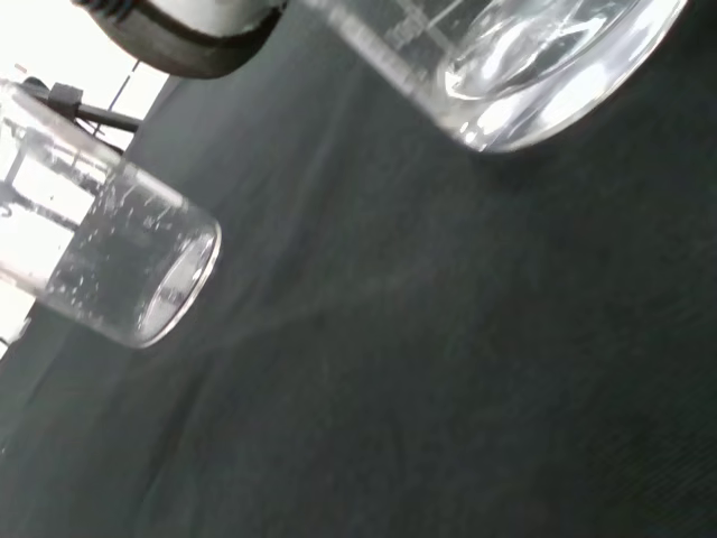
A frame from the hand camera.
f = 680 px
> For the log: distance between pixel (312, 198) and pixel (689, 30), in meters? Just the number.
0.128
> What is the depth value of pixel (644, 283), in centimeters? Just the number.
10.2
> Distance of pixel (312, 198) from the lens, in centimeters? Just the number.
22.6
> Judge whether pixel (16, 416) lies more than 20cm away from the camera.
yes
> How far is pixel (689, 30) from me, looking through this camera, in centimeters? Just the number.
12.4
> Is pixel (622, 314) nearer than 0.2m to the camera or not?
yes
